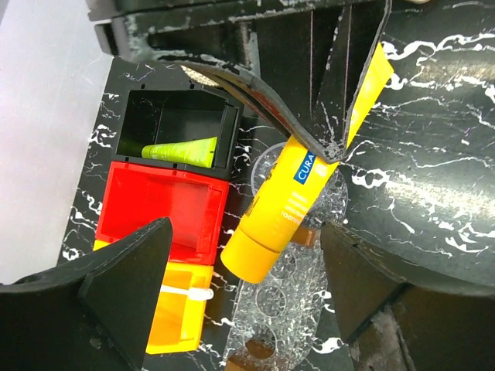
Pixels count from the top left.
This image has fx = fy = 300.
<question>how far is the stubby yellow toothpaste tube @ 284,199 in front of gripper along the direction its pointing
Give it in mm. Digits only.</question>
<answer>15</answer>
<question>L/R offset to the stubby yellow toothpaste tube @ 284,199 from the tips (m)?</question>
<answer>0.020 right</answer>
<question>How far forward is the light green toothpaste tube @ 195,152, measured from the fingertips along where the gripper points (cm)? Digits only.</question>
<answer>24.2</answer>
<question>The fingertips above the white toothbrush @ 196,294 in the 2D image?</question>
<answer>yes</answer>
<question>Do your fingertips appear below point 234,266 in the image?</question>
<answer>no</answer>
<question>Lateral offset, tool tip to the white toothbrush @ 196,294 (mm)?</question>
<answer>67 left</answer>
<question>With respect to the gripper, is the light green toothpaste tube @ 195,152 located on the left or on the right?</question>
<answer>left</answer>
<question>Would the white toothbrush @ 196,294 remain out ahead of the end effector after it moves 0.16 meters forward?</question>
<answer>no</answer>
